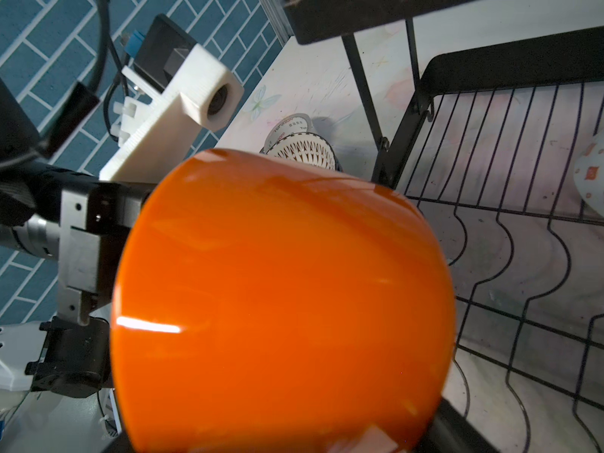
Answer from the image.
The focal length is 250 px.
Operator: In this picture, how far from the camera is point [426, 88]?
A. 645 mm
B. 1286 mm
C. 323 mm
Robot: C
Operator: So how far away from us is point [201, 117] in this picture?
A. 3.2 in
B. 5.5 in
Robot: B
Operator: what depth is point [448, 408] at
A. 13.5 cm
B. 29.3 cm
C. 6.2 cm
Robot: C
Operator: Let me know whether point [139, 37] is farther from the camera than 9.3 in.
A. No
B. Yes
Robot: A
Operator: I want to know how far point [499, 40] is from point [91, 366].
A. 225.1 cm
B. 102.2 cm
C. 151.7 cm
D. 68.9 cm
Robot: D
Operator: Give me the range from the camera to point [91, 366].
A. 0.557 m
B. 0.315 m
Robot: B
